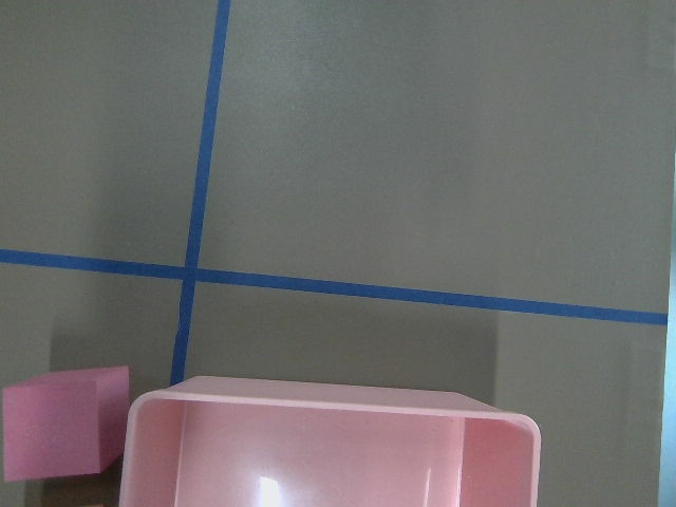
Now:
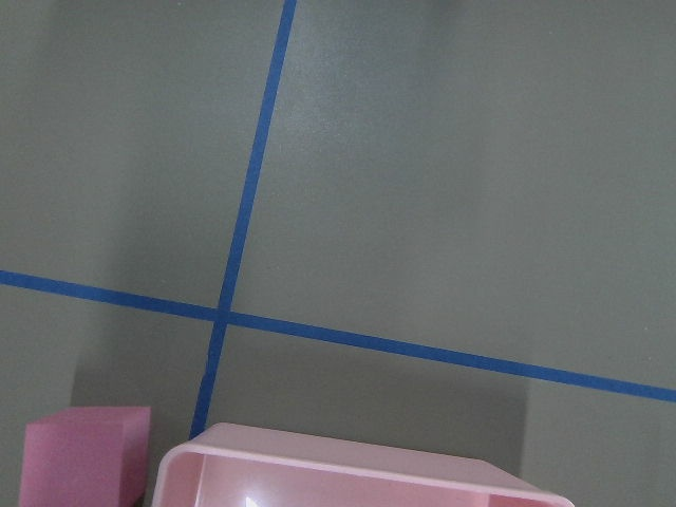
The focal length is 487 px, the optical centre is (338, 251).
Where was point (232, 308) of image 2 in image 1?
[200, 265]
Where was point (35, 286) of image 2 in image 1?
[2, 259]
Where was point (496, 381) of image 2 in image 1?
[466, 316]
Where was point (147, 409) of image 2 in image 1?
[124, 368]
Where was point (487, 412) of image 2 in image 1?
[459, 346]
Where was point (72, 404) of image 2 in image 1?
[51, 369]
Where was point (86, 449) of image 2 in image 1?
[63, 408]
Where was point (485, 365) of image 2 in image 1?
[454, 302]
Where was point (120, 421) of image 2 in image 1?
[95, 379]
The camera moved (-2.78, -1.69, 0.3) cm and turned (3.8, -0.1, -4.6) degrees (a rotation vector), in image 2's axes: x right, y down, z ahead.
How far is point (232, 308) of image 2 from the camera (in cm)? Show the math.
In image 1: (200, 265)
Lens distortion: small
Corrected for the turn = (200, 265) rotated by (-3.8, 0.1, 4.6) degrees = (198, 286)
Shift in x = 198 − 232 = -34 px
Pixels from centre = 198 − 338 = -140 px
Depth = (focal length × move right − pixels from centre × move ahead) ÷ shift = (487 × (-2.78) − (-140) × 0.3) ÷ (-34) = (-1353.86 − (-42)) ÷ (-34) = -1311.86 ÷ (-34) = 38.6 cm
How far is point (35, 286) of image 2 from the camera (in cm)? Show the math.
In image 1: (2, 259)
Lens distortion: small
Corrected for the turn = (2, 259) rotated by (-3.8, 0.1, 4.6) degrees = (2, 264)
Shift in x = 2 − 35 = -33 px
Pixels from centre = 2 − 338 = -336 px
Depth = (focal length × move right − pixels from centre × move ahead) ÷ shift = (487 × (-2.78) − (-336) × 0.3) ÷ (-33) = (-1353.86 − (-100.8)) ÷ (-33) = -1253.06 ÷ (-33) = 38.0 cm
